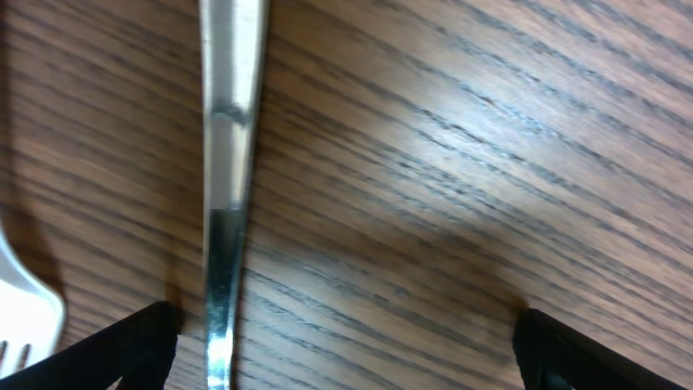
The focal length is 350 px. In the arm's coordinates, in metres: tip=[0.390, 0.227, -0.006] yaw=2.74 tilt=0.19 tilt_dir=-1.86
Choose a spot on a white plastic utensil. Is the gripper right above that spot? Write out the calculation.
White plastic utensil: at (33, 308)
Where the gripper would land: (344, 317)
Gap right in the image ≈ -0.086 m
Gap up in the image ≈ 0.001 m
Image right, in the arm's axes = (cos(yaw), sin(yaw)) = (cos(2.74), sin(2.74)) = (-0.920, 0.391)
Image up, in the arm's axes = (-sin(yaw), cos(yaw)) = (-0.391, -0.920)
Move = gap right × image right + gap up × image up = -0.086 × (-0.920, 0.391) + 0.001 × (-0.391, -0.920) = (0.079, -0.035) m
Target = tip + move = (0.390, 0.227) + (0.079, -0.035) = (0.469, 0.192) m
Distance to move = √(0.079² + (-0.035)²) = 0.086 m
Lined up (within 0.02 m)? 0.086 ≥ 0.02, so no
